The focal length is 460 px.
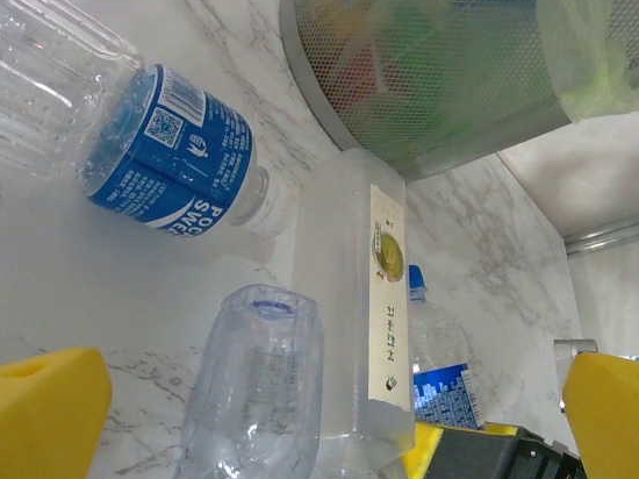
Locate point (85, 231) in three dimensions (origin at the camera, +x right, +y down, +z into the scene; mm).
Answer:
(-101, -3, 197)

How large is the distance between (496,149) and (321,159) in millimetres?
144

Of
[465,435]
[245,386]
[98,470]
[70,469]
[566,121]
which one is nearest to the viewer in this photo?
[70,469]

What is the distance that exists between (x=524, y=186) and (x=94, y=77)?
69.6 cm

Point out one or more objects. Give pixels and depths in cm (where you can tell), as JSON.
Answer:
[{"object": "pale square bottle", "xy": [351, 293], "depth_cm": 23.8}, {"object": "uncapped clear bottle", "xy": [253, 410]}]

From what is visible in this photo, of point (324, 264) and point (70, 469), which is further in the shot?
point (324, 264)

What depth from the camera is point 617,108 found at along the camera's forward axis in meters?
0.267

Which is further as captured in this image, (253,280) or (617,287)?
(617,287)

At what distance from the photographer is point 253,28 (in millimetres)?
332

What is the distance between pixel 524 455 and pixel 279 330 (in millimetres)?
135

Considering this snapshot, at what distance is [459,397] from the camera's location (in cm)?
26.8

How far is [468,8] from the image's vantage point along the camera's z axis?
26.4 cm

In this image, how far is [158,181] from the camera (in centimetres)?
17.6

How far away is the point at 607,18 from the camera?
0.228 metres

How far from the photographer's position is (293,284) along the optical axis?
276mm

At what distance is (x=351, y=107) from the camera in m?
0.336

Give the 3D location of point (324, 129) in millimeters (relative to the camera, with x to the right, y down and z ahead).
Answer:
(4, -87, 358)

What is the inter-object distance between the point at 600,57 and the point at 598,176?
1.818ft
